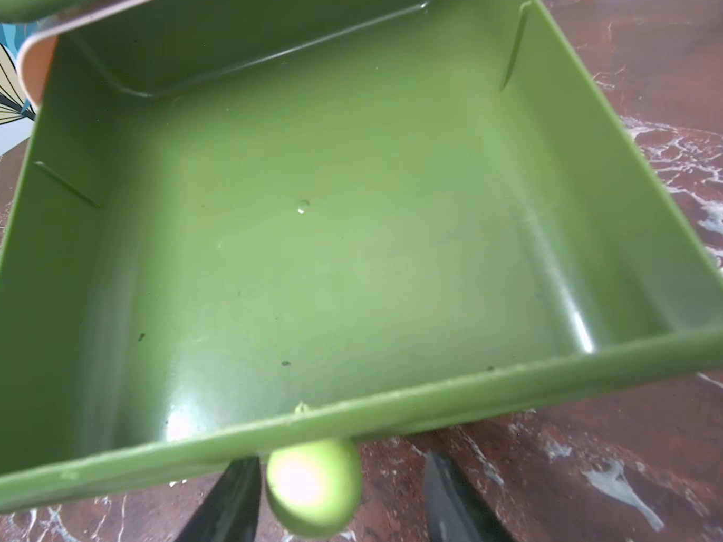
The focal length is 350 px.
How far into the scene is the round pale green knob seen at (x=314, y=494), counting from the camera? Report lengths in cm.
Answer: 7.7 cm
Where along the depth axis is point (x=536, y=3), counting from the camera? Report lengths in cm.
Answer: 11.7 cm
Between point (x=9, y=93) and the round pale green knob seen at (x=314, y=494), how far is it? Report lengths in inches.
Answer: 26.0 in
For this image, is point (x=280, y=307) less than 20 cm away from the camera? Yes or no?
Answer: yes
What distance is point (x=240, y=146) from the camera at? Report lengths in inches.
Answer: 6.6 in
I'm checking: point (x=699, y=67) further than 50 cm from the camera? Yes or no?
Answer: no
